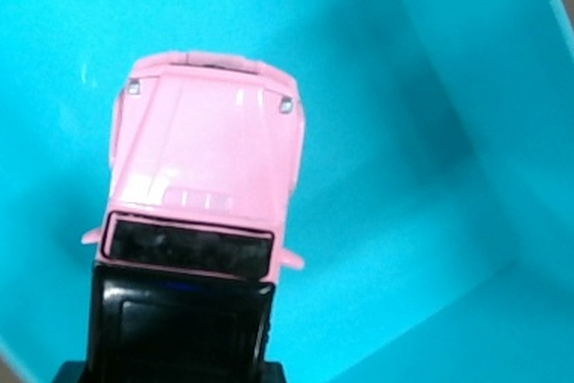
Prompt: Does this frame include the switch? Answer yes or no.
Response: No.

